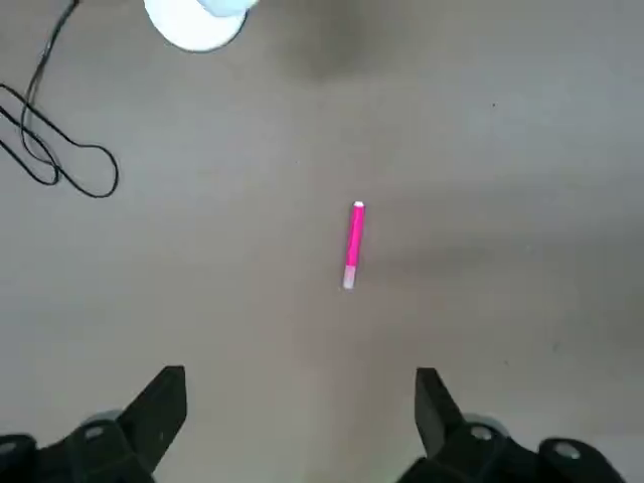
fingertip distance (the pink pen)	0.433 metres.
